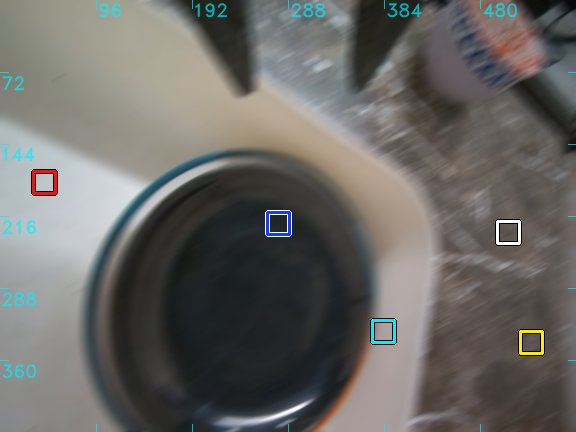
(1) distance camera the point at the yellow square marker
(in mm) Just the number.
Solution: 313
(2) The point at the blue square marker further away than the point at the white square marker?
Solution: No
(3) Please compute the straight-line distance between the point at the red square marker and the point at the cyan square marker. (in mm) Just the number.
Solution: 240
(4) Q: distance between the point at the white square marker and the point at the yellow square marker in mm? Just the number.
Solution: 144
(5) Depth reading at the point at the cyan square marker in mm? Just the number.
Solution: 173
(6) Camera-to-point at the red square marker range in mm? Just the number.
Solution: 156
